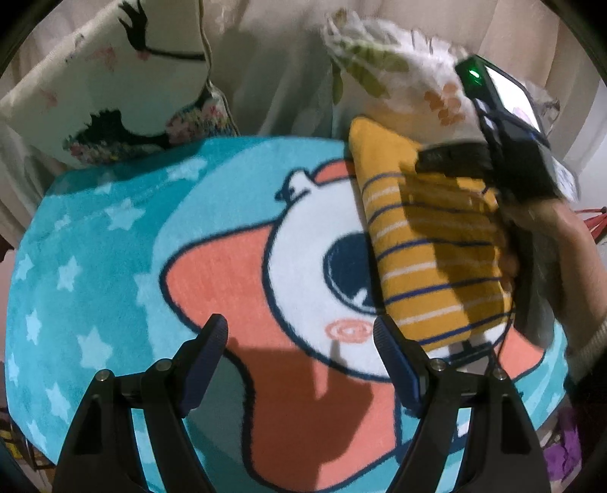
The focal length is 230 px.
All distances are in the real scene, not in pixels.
Q: Please compute the straight-line distance between the spot at pixel (x=309, y=117) and the spot at pixel (x=257, y=105).
A: The spot at pixel (x=309, y=117) and the spot at pixel (x=257, y=105) sit about 8.9 cm from each other.
Q: Measure the straight-line distance from the spot at pixel (x=423, y=319) to the spot at pixel (x=480, y=155).
A: Measured in 3D, the distance from the spot at pixel (x=423, y=319) to the spot at pixel (x=480, y=155) is 13.4 cm.
Q: Is the separation between the spot at pixel (x=211, y=243) and the camera under 40 cm? Write 1 for yes and 0 for no.
A: 1
